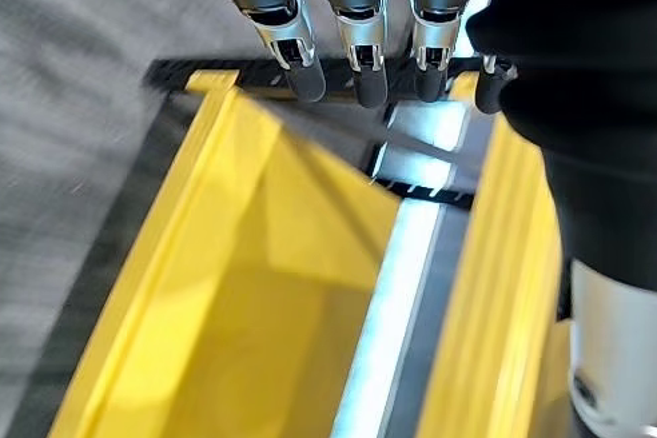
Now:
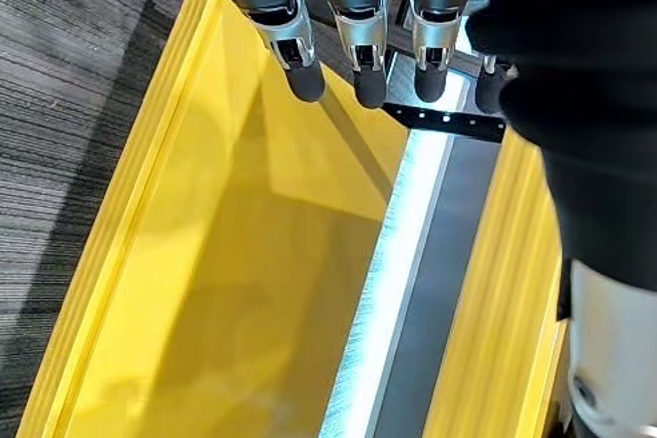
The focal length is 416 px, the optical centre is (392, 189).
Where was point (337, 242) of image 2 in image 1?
[330, 310]
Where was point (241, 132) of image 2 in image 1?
[245, 214]
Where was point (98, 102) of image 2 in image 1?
[116, 185]
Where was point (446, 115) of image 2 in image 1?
[434, 191]
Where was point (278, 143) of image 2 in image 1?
[277, 221]
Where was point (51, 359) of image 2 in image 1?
[64, 431]
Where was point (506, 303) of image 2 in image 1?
[467, 375]
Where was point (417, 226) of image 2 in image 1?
[409, 289]
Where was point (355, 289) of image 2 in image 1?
[347, 356]
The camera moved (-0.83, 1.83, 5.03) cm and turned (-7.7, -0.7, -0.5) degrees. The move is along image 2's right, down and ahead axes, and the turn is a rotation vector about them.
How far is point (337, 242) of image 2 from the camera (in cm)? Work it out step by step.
Match in image 1: (330, 310)
Lens distortion: small
Corrected for the turn = (330, 310) rotated by (7.7, 0.7, 0.5) degrees = (336, 251)
Shift in y = 251 − 242 = 9 px, too small to triangulate
Depth ≈ 56.6 cm
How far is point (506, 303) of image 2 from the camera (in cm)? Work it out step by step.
Match in image 1: (467, 375)
Lens distortion: small
Corrected for the turn = (467, 375) rotated by (7.7, 0.7, 0.5) degrees = (467, 312)
Shift in x = 467 − 506 = -39 px
Pixels from centre = 467 − 392 = 75 px
Depth = (focal length × move right − pixels from centre × move ahead) ÷ shift = (416 × (-0.83) − 75 × 5.03) ÷ (-39) = (-345.28 − 377.25) ÷ (-39) = -722.53 ÷ (-39) = 18.5 cm
